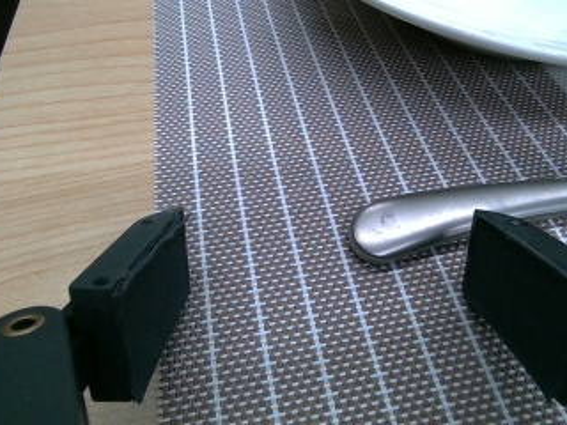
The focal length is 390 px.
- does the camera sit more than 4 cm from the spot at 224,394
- yes
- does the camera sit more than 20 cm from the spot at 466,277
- no
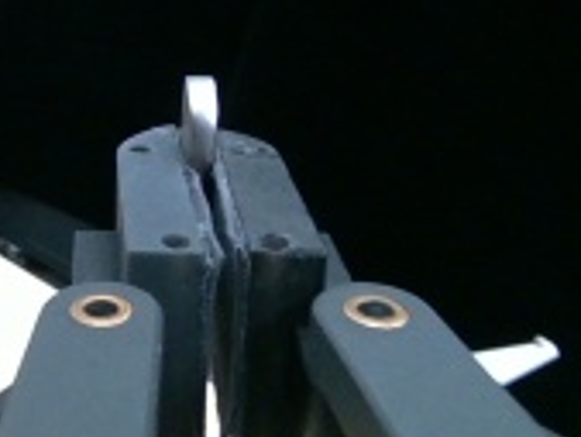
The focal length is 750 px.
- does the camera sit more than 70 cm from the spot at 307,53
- yes
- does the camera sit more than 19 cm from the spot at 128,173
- no
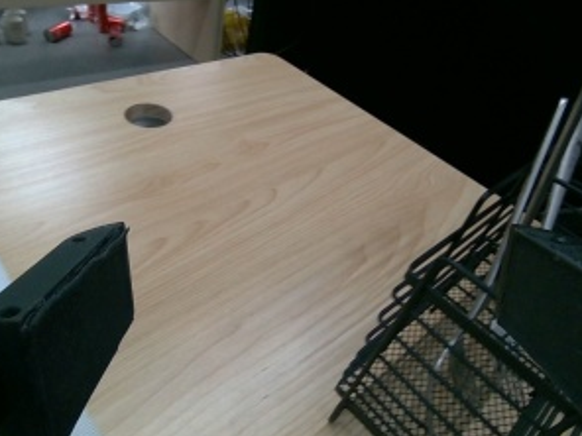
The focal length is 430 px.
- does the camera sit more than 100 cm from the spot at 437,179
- no
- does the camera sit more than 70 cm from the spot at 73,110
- no
